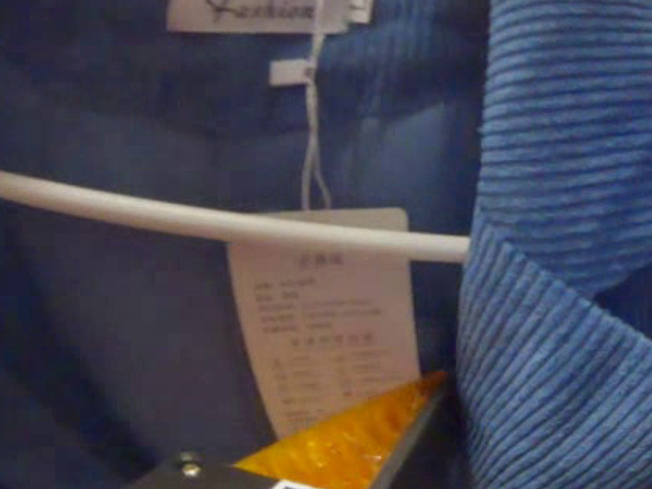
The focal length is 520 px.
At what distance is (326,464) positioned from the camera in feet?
0.340

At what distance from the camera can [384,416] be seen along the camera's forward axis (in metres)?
0.125

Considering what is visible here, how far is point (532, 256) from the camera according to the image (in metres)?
0.100

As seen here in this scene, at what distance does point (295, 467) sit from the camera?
0.336 feet

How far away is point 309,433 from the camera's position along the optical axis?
11.8 centimetres

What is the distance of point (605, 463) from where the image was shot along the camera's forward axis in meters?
0.094

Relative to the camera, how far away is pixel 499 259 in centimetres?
10.4

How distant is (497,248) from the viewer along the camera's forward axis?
10.4 centimetres

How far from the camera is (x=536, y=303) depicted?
10.0 centimetres
